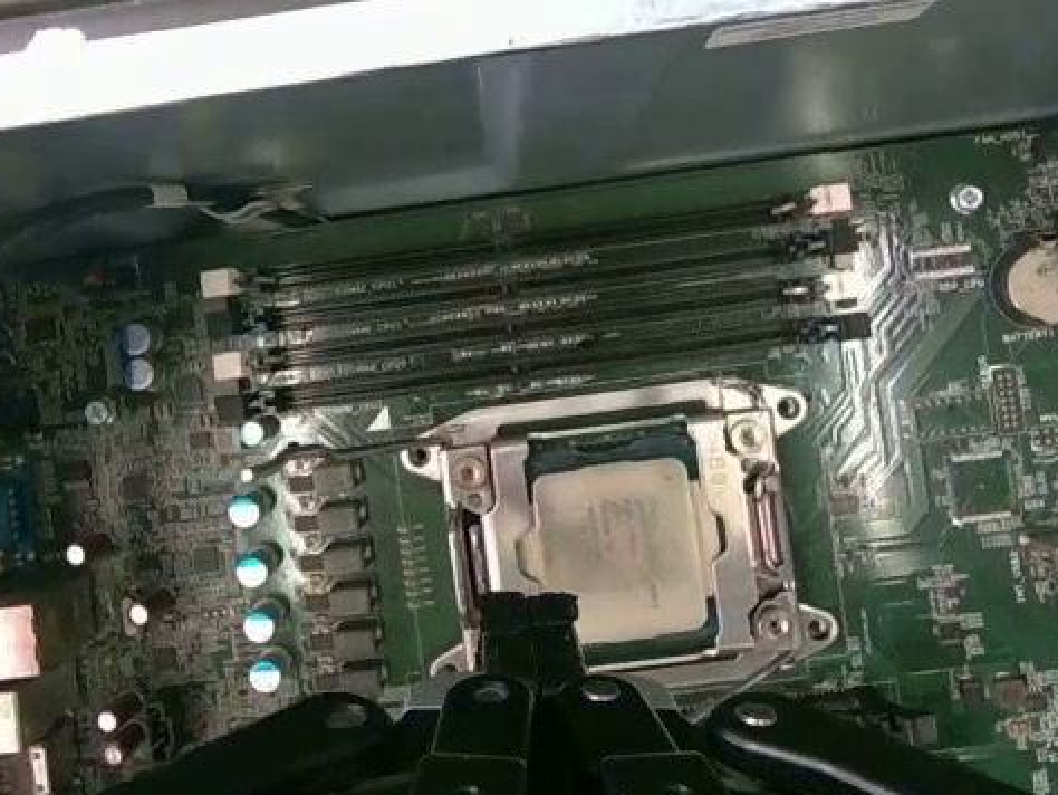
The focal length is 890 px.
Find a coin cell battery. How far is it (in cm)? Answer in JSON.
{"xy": [1043, 284], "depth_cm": 21.5}
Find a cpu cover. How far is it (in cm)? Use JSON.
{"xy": [753, 528], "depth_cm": 21.6}
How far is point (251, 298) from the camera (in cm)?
22.0
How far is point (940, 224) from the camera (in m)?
0.223
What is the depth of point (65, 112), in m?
0.081
